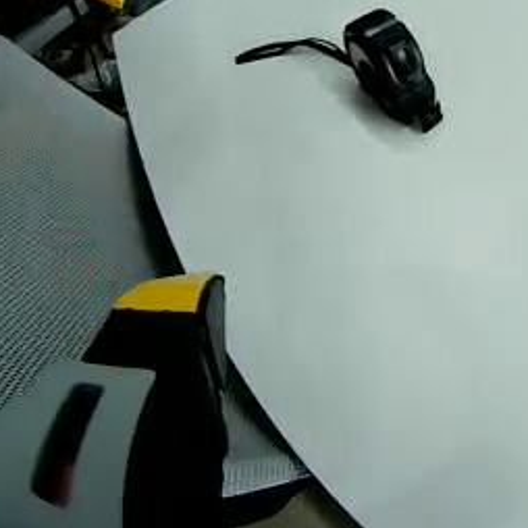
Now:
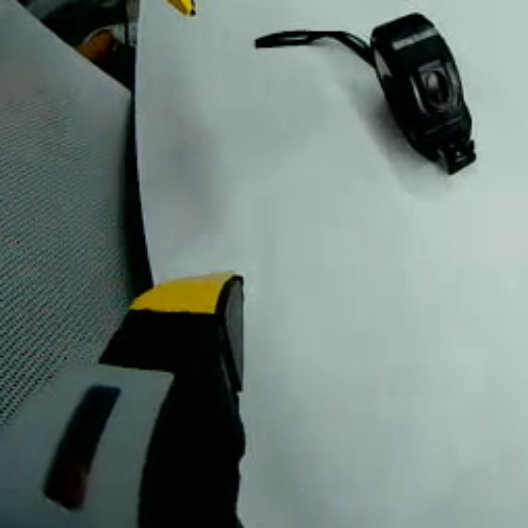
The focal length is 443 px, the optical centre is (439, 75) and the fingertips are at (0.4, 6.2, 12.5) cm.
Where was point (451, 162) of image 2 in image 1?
[424, 122]
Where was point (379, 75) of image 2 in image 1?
[353, 65]
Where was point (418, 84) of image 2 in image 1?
[390, 59]
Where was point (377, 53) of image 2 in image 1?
[352, 44]
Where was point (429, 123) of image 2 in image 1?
[401, 91]
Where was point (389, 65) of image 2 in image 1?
[365, 50]
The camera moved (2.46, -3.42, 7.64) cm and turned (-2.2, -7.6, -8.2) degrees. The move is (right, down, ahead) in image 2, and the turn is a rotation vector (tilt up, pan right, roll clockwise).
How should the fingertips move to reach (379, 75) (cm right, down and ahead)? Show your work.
In image 1: (353, 65)
Lens distortion: small
Corrected for the turn = (353, 65) rotated by (2.2, 7.6, 8.2) degrees = (416, 40)
Shift in x = 416 - 379 = 37 px
Pixels from centre = 416 - 439 = -23 px
Depth = (focal length × move right - pixels from centre × move ahead) / shift = (443 × 2.46 - (-23) × 7.64) / 37 = (1089.78 - (-175.72)) / 37 = 1265.5 / 37 = 34.2 cm
Right of the camera = (x - centre x) × depth / focal length = (379 - 439) × 34.2 / 443 = -4.6 cm
Down from the camera = (y - centre y) × depth / focal length = (75 - 75) × 34.2 / 443 = 0.0 cm
Offset = (right, down, depth) - fingertips = (-4.6, 0.0, 34.2) - (0.4, 6.2, 12.5) = (-5.0, -6.2, 21.7) cm
Would the fingertips close on that exact spot? no
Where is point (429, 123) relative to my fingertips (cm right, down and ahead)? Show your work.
In image 1: (401, 91)
Lens distortion: small
Corrected for the turn = (401, 91) rotated by (2.2, 7.6, 8.2) degrees = (459, 73)
Shift in y = 73 - 123 = -50 px
Pixels from centre = 73 - 75 = -2 px
Depth = (focal length × move down - pixels from centre × move ahead) / shift = (443 × (-3.42) - (-2) × 7.64) / (-50) = (-1515.06 - (-15.28)) / (-50) = -1499.78 / (-50) = 30.0 cm
Right of the camera = (x - centre x) × depth / focal length = (429 - 439) × 30.0 / 443 = -0.7 cm
Down from the camera = (y - centre y) × depth / focal length = (123 - 75) × 30.0 / 443 = 3.3 cm
Offset = (right, down, depth) - fingertips = (-0.7, 3.3, 30.0) - (0.4, 6.2, 12.5) = (-1.1, -2.9, 17.5) cm
Would the fingertips close on that exact spot? no
